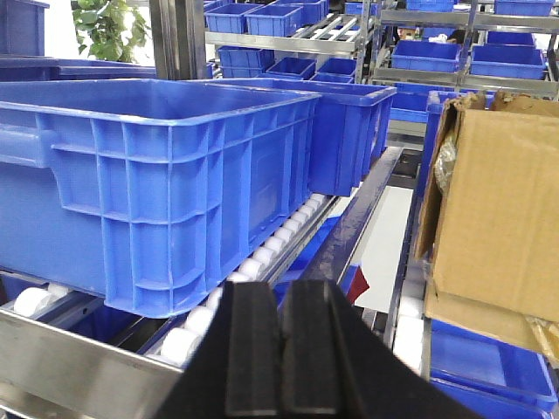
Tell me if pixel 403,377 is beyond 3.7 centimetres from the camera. Yes
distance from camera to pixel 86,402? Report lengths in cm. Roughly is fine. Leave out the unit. 31
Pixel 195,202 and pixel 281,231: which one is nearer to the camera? pixel 195,202
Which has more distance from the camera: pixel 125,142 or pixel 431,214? pixel 431,214
